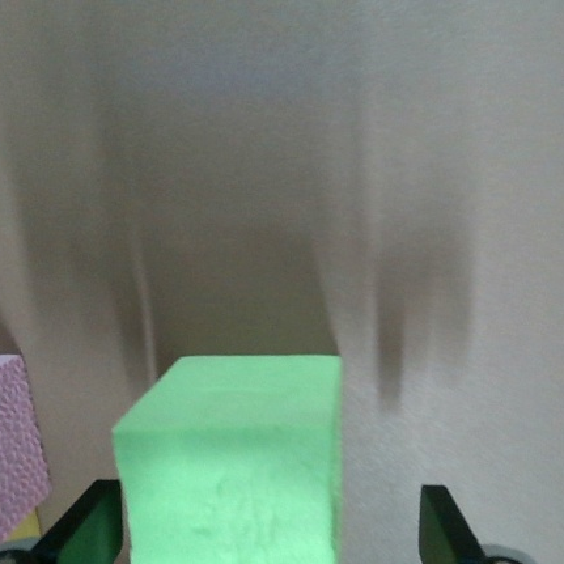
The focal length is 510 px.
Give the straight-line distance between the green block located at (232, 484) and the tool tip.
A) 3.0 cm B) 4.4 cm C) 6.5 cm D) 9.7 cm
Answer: B
